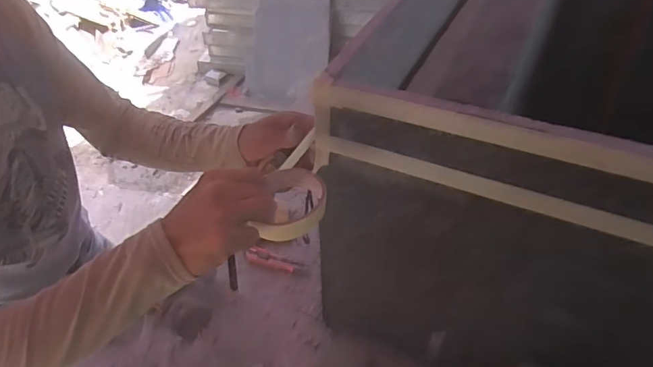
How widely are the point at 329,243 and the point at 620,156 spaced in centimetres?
38.1

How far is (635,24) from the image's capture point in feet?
5.17

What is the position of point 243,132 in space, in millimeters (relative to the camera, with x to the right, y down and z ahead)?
(-116, -68, 647)

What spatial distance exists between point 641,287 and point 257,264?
635mm

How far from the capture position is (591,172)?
1.450 ft

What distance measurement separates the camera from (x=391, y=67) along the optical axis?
728 mm

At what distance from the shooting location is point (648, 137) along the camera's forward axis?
1.65 m

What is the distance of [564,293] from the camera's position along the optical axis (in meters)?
0.56

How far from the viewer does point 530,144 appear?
1.496 feet

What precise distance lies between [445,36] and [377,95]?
0.46 meters

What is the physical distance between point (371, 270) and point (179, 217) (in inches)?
12.46

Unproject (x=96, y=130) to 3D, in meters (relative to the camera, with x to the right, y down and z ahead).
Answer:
(-0.373, -0.084, 0.745)

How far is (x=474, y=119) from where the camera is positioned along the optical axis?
47.2cm

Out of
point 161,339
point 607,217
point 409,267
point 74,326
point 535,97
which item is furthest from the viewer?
point 535,97

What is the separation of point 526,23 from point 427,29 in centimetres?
19.6

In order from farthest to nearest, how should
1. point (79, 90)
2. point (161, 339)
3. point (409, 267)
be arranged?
1. point (161, 339)
2. point (79, 90)
3. point (409, 267)

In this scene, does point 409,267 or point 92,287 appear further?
point 409,267

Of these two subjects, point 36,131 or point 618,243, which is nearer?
point 618,243

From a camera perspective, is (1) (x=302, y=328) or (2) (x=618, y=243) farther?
(1) (x=302, y=328)

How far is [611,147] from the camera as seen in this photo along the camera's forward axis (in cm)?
42.3

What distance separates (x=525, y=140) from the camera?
45.6 centimetres

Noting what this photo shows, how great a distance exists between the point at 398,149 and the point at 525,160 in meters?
0.12

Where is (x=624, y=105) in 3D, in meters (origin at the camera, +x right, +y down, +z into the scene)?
(0.970, -0.246, 1.659)
